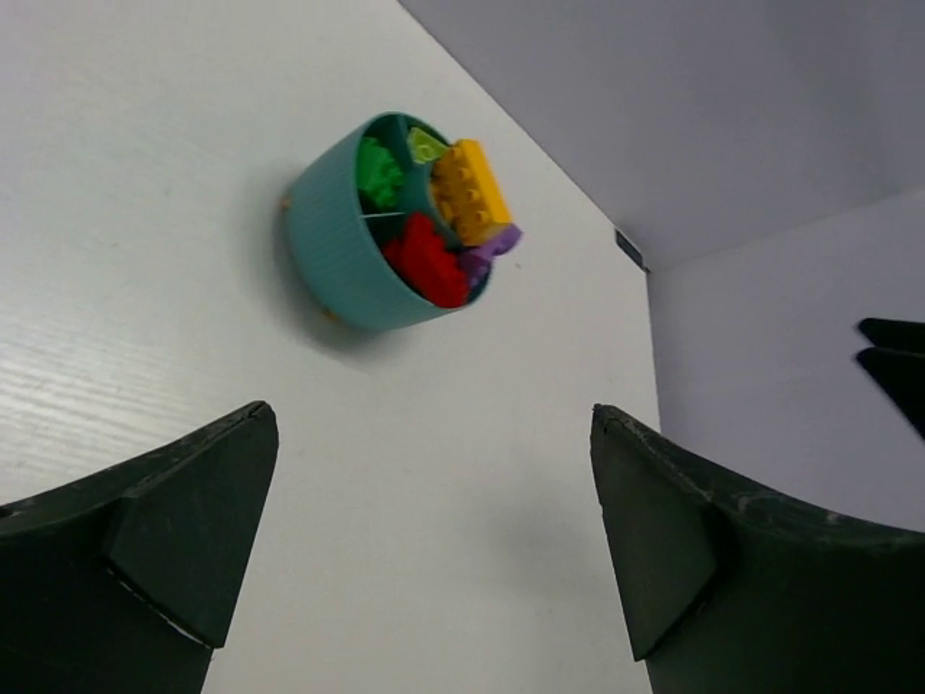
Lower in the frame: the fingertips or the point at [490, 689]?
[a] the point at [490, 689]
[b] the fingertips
[a] the point at [490, 689]

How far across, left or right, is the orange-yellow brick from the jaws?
right by 0.6 inches

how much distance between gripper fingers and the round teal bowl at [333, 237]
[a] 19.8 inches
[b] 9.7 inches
[b] 9.7 inches

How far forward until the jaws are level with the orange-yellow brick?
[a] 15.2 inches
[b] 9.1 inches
[b] 9.1 inches

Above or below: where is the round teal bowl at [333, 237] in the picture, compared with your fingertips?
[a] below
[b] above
[b] above

